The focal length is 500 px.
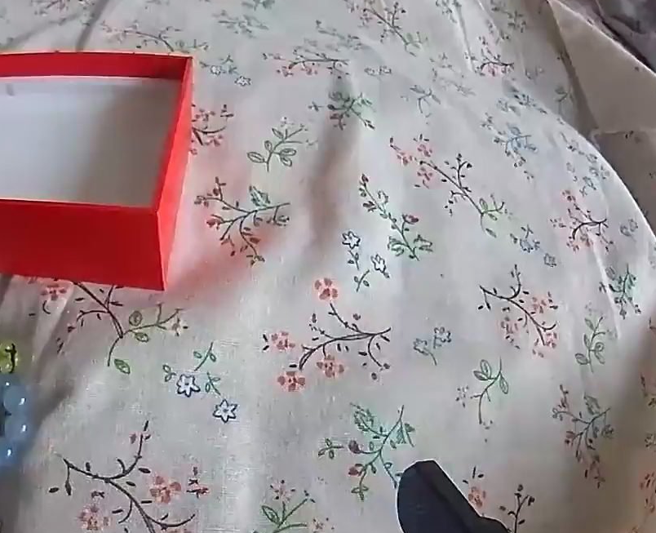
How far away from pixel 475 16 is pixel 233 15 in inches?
9.40

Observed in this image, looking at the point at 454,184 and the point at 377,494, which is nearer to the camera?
the point at 377,494

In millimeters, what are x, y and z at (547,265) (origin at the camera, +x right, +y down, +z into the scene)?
(135, -4, 287)

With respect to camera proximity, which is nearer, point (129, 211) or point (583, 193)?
point (129, 211)

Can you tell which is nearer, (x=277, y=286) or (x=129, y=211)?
(x=129, y=211)

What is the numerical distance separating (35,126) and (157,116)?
0.058 m

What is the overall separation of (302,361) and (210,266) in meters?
0.059

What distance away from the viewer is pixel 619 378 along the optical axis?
261mm

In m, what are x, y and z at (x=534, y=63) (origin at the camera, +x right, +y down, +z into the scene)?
(0.214, -0.200, 0.441)

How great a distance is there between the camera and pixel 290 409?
0.199 metres

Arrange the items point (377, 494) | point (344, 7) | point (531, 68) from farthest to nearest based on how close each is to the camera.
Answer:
point (531, 68) → point (344, 7) → point (377, 494)

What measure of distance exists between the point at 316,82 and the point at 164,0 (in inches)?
6.37

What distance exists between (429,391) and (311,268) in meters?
0.077

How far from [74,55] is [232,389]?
0.555 ft

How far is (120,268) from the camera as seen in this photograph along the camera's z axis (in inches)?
7.56

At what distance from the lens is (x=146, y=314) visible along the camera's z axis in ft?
0.646

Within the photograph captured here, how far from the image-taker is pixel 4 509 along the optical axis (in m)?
0.140

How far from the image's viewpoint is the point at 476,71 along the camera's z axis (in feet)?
1.384

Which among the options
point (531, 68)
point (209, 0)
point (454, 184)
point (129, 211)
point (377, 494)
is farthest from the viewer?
point (531, 68)

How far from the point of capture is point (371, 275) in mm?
242

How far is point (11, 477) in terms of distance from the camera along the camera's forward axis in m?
0.147

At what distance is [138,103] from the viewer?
0.207m

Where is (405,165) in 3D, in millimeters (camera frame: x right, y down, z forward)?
(48, -60, 295)
